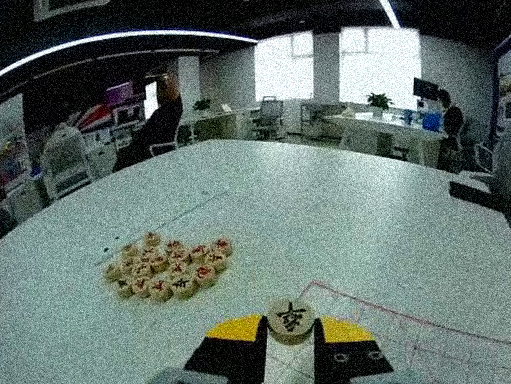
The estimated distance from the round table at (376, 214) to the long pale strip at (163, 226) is 35.3 centimeters.
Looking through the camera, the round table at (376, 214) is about 33.1 centimeters away.
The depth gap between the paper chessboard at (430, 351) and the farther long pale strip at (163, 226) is 25.1 centimeters.
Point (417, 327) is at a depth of 14.0 centimeters.
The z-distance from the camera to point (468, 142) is 201.7 centimeters.
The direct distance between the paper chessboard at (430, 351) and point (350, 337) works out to 13.4 centimeters.
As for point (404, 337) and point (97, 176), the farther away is point (97, 176).
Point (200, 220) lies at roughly 37.0 centimeters from the camera.
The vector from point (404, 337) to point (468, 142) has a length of 338.0 centimeters.
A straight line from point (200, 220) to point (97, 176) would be 241.7 centimeters long.
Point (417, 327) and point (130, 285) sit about 30.4 centimeters from each other.
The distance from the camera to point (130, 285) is 22.2 centimeters.
